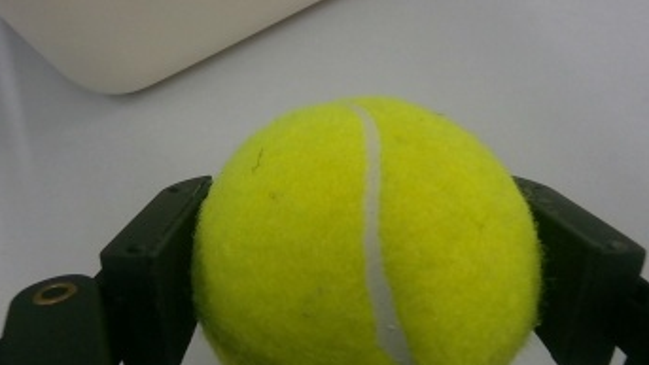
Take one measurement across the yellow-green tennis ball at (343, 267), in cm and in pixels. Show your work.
True size ≈ 6.3 cm
Endpoints: (193, 267), (538, 267)
Size in the image = 538 − 193 = 345 px
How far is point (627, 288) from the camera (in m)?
0.071
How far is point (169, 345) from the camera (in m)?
0.074
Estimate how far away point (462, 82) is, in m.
0.189
